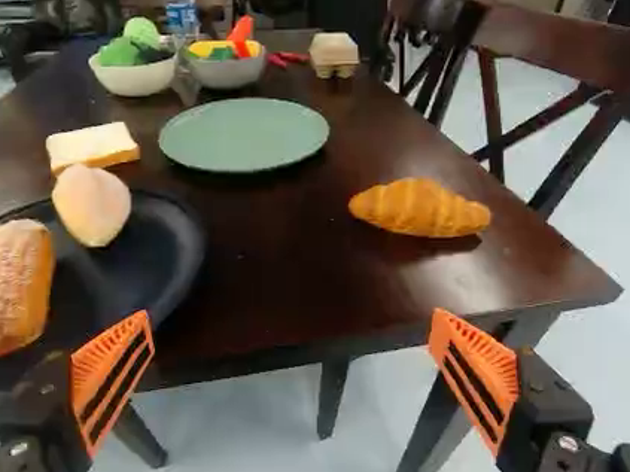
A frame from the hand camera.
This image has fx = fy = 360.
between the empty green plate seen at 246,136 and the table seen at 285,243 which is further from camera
empty green plate
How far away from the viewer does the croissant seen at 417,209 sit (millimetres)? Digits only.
360
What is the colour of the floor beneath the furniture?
The floor is a pale, whitish blue.
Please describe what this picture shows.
The picture shows a dark wooden table holding bread items, plates and bowls of colourful food items, with a gripper's orange fingers in the foreground and wooden chair backs on the right.
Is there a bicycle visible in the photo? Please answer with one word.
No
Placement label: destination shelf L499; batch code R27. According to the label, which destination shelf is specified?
The specified destination shelf is L499.
